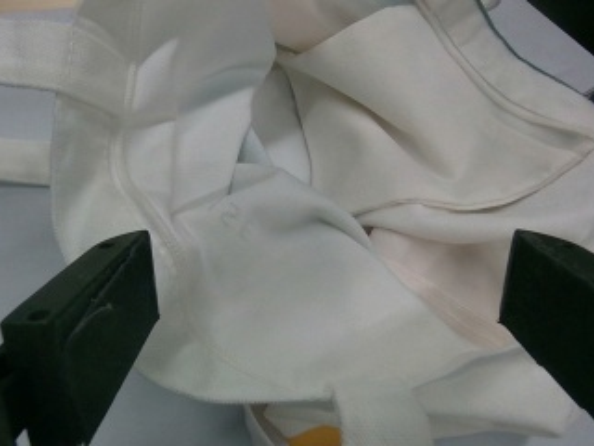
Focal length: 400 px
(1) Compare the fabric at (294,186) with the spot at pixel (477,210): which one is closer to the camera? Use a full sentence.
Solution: The fabric at (294,186) and the spot at pixel (477,210) differ in depth, and the closer of them is the fabric at (294,186).
